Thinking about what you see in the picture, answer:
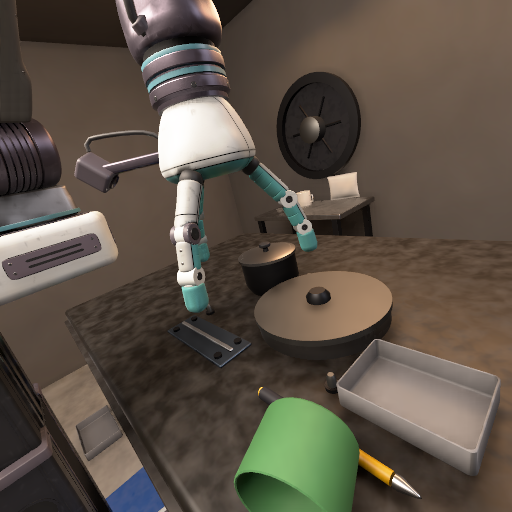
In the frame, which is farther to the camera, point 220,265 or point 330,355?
point 220,265

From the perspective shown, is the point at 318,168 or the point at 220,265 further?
the point at 318,168

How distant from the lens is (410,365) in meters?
0.458

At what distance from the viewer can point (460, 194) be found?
5.277ft

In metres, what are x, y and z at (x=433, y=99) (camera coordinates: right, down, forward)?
(0.975, -0.859, 1.535)

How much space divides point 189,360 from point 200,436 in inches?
8.09

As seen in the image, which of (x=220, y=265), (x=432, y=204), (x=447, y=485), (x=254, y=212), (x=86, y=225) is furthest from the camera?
(x=254, y=212)

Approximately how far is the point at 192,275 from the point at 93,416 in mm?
2007

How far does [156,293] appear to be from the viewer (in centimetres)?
107.4

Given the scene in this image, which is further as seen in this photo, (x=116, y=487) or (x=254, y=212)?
(x=254, y=212)

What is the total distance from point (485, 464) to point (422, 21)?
1937 millimetres

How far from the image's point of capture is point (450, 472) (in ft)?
1.032

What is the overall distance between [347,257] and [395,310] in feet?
1.200

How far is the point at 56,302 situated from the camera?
84.50 inches

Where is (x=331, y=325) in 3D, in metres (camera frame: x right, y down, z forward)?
(0.147, 0.135, 0.544)

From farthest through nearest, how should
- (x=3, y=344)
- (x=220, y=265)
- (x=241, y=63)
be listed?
1. (x=241, y=63)
2. (x=220, y=265)
3. (x=3, y=344)

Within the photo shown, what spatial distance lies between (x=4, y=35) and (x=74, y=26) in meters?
2.249

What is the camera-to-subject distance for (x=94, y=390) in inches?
77.50

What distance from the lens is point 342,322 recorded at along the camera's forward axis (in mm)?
545

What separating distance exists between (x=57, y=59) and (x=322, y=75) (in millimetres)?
1904

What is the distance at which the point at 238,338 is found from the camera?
25.01 inches

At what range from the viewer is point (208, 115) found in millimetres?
189

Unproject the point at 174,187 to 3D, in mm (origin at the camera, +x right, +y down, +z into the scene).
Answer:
(-783, -659, 2688)
